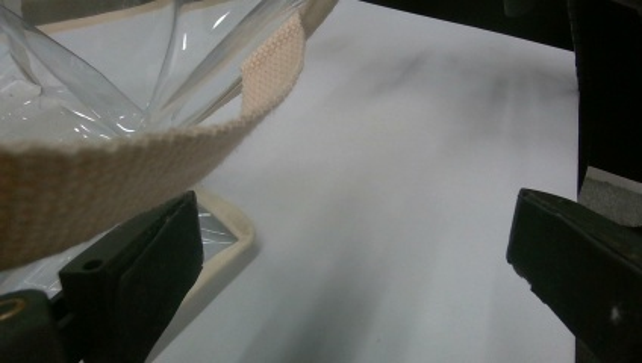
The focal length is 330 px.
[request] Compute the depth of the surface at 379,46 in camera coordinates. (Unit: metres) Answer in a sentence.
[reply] Measured from the camera, the surface at 379,46 is 0.404 metres away.
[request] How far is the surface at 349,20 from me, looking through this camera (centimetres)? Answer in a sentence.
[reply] The surface at 349,20 sits 46.8 centimetres from the camera.
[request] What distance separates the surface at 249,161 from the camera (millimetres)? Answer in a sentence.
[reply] In this image, the depth of the surface at 249,161 is roughly 223 millimetres.
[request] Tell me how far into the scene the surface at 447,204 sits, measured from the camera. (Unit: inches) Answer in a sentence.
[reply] From the viewpoint of this photo, the surface at 447,204 is 8.3 inches away.
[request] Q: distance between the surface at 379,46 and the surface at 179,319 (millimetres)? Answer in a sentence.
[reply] Going straight from the surface at 379,46 to the surface at 179,319 covers 373 millimetres.
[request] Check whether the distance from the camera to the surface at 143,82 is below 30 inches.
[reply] yes
